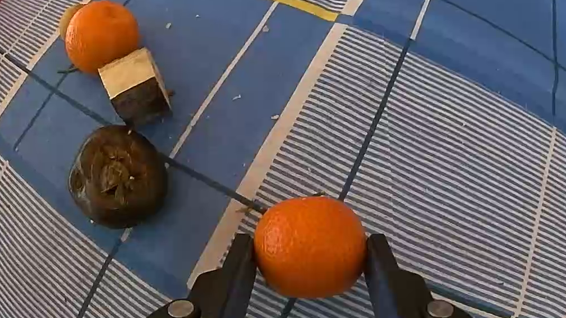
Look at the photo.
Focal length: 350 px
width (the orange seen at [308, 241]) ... 3.5 cm
